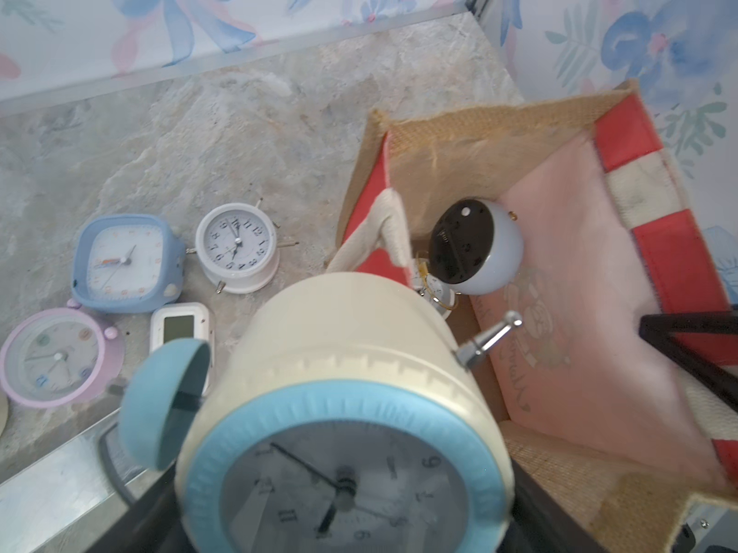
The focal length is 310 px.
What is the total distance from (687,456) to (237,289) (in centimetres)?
38.7

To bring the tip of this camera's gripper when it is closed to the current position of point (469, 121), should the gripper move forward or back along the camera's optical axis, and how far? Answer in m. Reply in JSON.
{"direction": "forward", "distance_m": 0.093}

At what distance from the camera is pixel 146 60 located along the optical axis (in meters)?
0.40

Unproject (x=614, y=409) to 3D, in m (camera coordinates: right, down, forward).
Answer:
(0.191, 0.098, 0.251)

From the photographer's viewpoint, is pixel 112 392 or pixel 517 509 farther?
pixel 112 392

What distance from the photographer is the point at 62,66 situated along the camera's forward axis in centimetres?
36.0

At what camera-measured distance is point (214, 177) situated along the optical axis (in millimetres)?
377

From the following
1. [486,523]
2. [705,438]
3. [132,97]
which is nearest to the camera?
[486,523]

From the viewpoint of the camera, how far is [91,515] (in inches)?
10.58

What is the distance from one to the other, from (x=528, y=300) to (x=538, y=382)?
0.261 ft

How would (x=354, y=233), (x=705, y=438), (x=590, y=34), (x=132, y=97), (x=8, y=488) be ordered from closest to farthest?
(x=354, y=233) → (x=705, y=438) → (x=8, y=488) → (x=132, y=97) → (x=590, y=34)

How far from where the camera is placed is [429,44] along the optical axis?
20.42 inches

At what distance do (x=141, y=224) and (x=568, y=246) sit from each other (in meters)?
0.40

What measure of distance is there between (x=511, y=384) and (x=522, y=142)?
251 millimetres

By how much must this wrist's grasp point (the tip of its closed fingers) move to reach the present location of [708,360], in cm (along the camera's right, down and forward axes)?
(20.9, -0.5, 10.3)

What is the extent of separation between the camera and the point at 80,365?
27.7 cm

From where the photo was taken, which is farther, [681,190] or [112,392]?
[112,392]

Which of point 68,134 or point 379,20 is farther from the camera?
point 379,20

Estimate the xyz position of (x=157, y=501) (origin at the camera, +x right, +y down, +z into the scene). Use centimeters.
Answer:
(-4.8, 4.8, 6.8)

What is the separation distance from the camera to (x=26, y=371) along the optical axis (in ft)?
0.87

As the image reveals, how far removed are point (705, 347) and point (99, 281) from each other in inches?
18.77

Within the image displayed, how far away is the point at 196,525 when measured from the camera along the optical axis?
0.07 meters

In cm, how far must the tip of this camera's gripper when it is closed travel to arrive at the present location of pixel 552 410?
29.4

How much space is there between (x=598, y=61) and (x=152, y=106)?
631 millimetres

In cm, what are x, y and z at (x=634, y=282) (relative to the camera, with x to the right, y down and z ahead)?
(18.6, 0.4, 22.8)

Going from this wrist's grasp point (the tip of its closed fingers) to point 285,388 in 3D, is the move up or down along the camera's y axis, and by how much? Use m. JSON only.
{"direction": "up", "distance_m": 0.033}

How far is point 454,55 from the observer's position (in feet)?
1.72
